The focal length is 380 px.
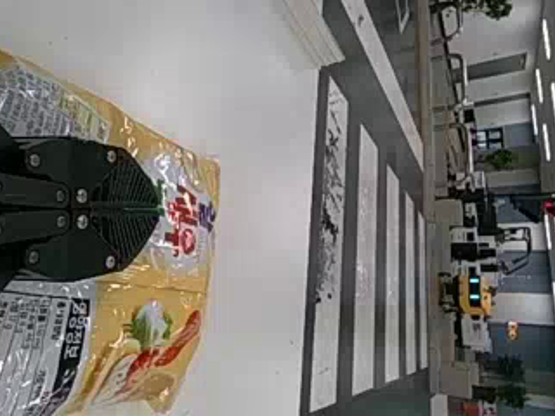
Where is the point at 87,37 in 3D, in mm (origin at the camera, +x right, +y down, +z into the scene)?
(-129, -116, 252)

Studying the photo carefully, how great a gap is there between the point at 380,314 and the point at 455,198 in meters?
3.755

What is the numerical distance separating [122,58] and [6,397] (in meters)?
0.228

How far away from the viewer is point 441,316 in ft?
20.977

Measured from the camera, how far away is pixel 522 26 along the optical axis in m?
9.755

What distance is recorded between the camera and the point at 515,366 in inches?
435.08

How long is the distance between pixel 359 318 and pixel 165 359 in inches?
117.25

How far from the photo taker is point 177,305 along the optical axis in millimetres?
227

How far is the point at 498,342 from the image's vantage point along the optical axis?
11.431 m

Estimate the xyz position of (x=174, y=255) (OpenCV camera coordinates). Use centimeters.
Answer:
(-6.3, 2.9, 22.9)

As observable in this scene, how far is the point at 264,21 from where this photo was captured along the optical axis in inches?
18.38

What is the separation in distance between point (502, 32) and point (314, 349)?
11124mm

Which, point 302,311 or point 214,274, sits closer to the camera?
point 214,274

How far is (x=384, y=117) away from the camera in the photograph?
4.156 m

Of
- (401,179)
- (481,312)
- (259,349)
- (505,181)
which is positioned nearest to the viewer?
(259,349)

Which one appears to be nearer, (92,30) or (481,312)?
(92,30)

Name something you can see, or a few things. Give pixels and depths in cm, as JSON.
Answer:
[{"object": "yellow bag", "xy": [179, 286], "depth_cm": 22.9}]

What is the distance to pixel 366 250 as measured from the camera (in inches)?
129.12
